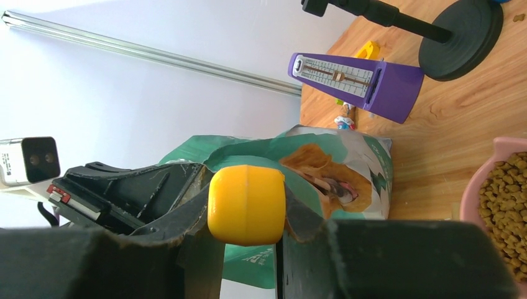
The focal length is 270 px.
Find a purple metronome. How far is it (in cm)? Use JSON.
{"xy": [374, 84], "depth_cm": 43.1}
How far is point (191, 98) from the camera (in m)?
0.899
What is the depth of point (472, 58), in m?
0.329
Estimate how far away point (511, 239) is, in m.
0.228
